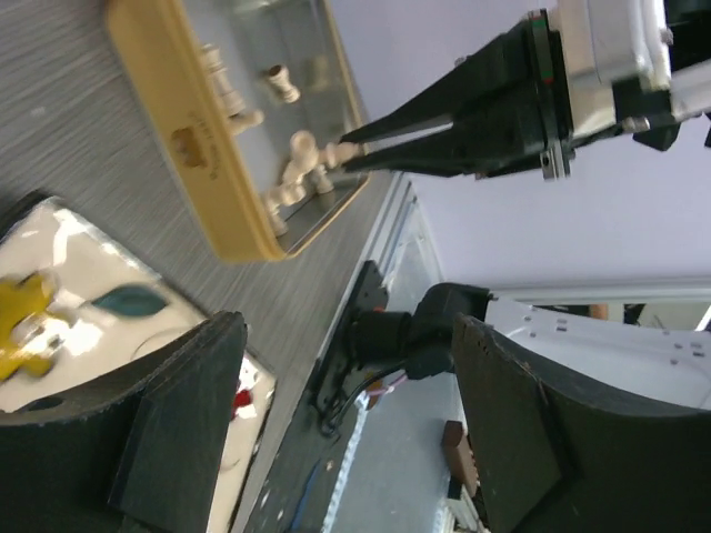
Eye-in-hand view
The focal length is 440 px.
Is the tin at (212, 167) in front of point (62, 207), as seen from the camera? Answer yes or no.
no

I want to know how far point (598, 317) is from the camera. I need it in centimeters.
around 73.7 centimeters

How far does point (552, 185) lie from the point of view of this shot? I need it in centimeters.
around 63.5 centimeters

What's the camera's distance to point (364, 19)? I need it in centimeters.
around 53.1 centimeters

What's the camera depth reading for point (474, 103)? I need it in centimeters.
around 22.7 centimeters

